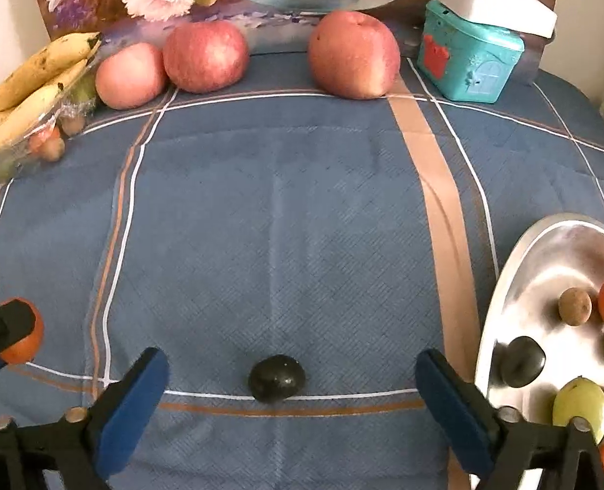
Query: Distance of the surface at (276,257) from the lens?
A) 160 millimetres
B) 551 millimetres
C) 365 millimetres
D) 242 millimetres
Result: A
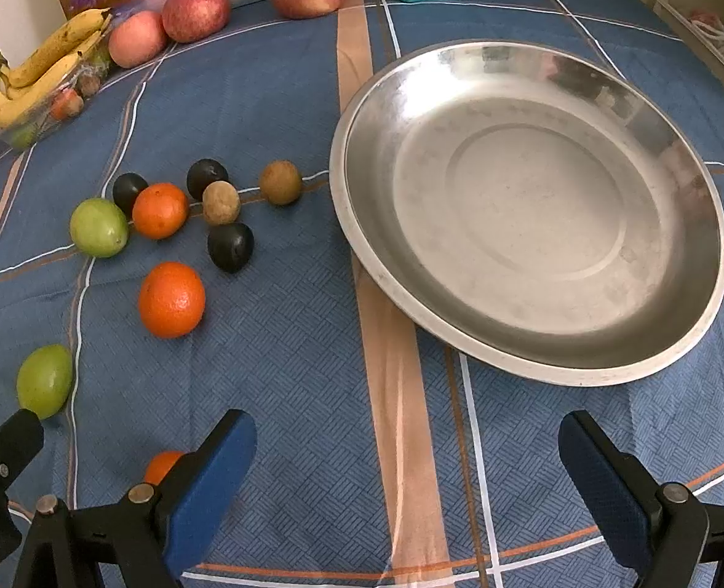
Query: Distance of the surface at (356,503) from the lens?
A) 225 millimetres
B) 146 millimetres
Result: B
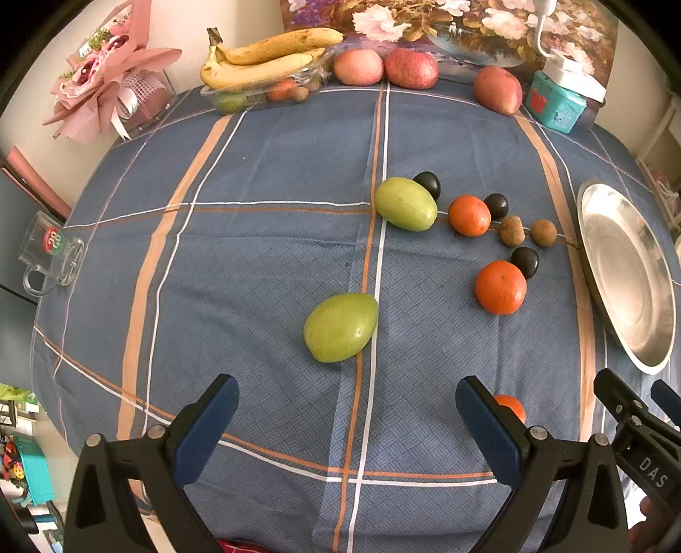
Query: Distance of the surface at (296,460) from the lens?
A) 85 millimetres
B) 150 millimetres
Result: B
